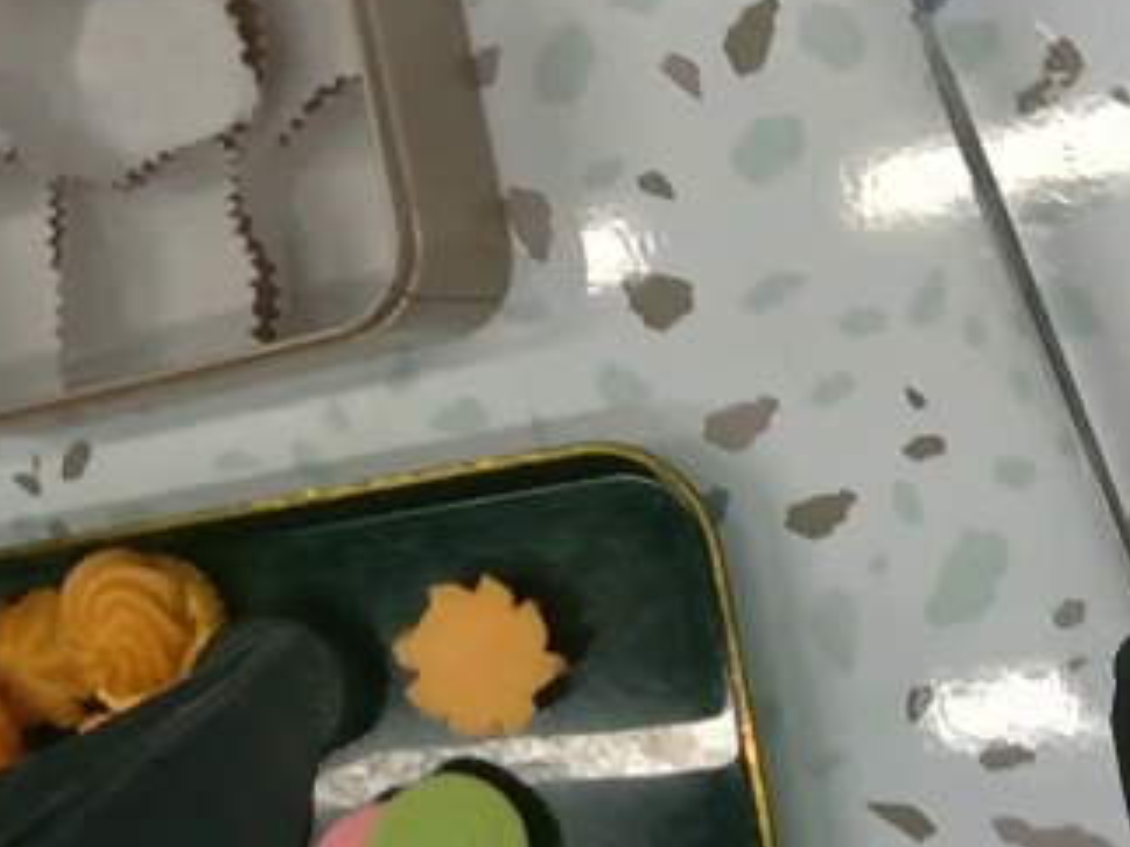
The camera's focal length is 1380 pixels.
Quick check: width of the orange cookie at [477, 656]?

36 mm

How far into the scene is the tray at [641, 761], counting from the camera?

367 mm

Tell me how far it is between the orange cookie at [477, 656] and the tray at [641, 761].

52 mm

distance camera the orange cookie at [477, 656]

359 mm

